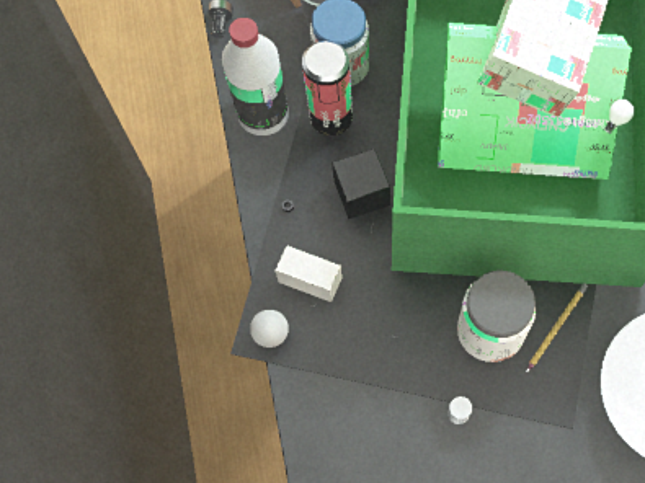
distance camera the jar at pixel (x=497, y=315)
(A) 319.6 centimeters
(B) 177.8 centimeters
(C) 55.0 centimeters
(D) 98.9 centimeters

D

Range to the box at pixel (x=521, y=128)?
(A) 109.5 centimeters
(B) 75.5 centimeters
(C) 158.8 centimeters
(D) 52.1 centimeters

A

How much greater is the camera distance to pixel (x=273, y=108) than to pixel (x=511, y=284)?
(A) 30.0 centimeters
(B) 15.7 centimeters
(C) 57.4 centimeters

B

